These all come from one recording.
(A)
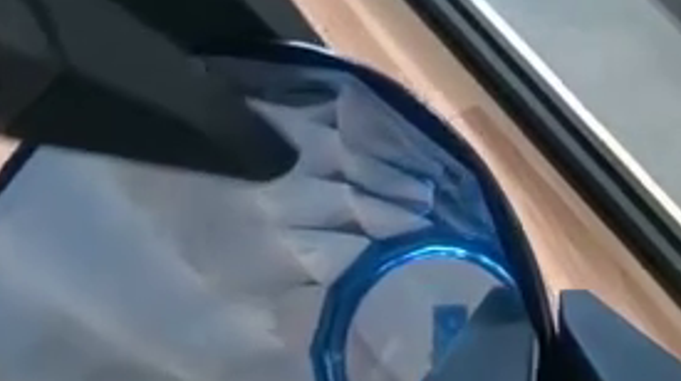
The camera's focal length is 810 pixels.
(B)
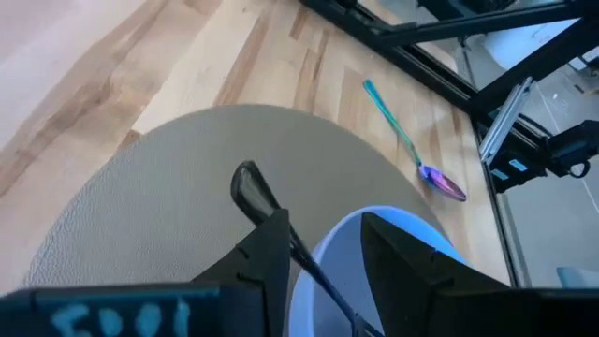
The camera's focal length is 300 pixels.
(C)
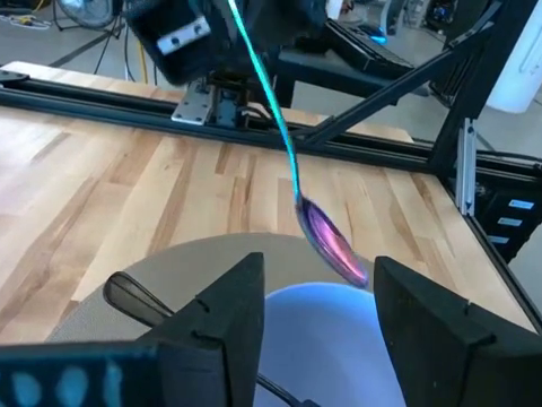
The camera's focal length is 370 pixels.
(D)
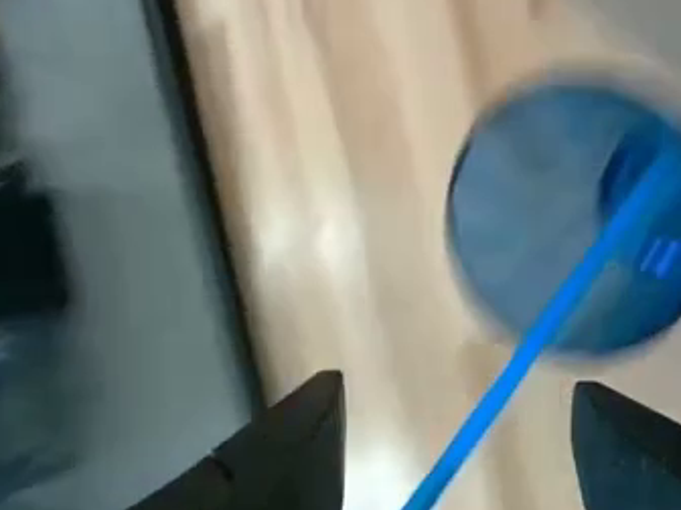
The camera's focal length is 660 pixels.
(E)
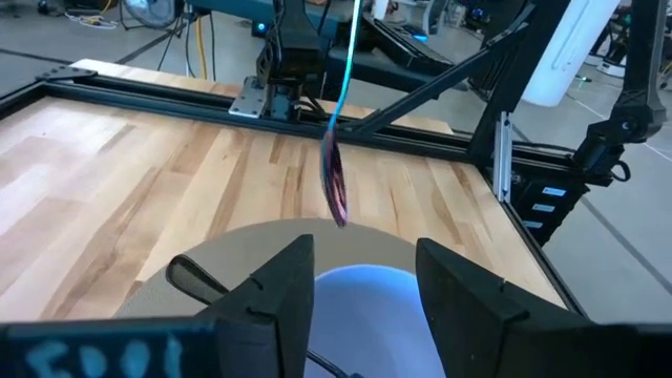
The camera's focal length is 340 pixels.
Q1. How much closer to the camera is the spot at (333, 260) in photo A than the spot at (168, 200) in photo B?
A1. 9.2 cm

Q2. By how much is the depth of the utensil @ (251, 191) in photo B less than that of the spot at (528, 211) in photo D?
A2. 12.3 cm

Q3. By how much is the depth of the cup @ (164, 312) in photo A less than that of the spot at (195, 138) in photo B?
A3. 12.3 cm

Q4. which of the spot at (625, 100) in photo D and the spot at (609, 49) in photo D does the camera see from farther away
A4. the spot at (609, 49) in photo D

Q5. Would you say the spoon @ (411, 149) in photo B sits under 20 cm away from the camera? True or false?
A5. false

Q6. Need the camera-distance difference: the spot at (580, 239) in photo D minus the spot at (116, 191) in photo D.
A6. about -214.3 cm

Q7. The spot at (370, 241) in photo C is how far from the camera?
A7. about 45.5 cm

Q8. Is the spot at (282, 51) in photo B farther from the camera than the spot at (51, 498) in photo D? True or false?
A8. false

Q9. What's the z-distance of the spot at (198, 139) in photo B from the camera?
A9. about 26.0 cm

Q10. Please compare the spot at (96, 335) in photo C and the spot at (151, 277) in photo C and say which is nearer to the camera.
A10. the spot at (96, 335) in photo C

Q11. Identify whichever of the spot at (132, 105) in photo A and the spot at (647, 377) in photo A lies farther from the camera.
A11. the spot at (132, 105) in photo A

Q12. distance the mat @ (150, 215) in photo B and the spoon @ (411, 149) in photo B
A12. about 33.8 cm

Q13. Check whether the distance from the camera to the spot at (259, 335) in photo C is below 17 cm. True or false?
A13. true

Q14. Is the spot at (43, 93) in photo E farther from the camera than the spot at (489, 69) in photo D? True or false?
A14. true

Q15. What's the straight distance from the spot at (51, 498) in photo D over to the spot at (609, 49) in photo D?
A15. about 336.6 cm

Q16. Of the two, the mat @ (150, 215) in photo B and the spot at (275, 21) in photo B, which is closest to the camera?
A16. the mat @ (150, 215) in photo B

